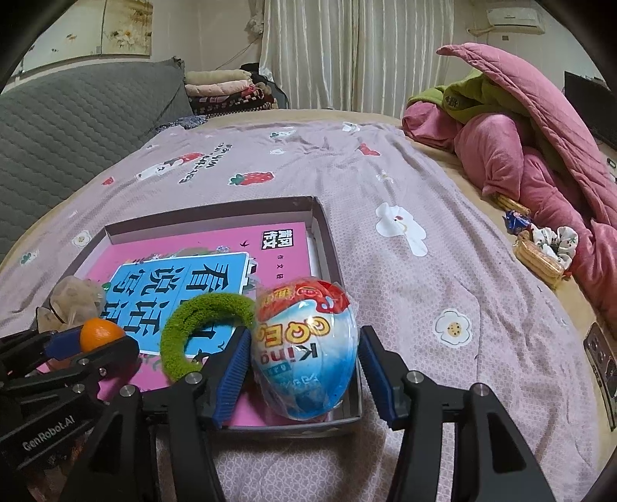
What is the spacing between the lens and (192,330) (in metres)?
0.147

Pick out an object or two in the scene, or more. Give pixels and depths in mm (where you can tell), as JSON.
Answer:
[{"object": "mauve strawberry-print bedspread", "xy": [424, 192], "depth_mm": 333}, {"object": "scrunchie", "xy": [567, 242]}, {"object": "grey padded cushion", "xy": [77, 115]}, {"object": "wrapped toy egg", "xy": [304, 347], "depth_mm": 89}]

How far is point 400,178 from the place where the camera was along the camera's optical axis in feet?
1.221

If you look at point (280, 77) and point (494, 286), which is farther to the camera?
point (280, 77)

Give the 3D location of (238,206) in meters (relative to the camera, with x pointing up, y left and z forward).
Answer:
(0.072, 0.077, 0.255)

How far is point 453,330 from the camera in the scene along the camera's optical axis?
15.7cm

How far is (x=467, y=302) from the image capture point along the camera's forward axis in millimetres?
176

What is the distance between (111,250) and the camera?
9.58 inches

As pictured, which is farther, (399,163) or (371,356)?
(399,163)

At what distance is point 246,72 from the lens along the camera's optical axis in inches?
51.60

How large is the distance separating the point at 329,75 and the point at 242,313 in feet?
8.905

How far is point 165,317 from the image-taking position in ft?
0.534

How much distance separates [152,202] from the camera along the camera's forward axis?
13.33 inches

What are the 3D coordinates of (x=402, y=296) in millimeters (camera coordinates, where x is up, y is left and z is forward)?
(-21, -78, 180)

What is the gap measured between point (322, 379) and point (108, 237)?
0.346m

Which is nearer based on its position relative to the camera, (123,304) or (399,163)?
(123,304)

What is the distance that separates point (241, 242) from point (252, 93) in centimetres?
177.5

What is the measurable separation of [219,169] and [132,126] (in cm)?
92.5
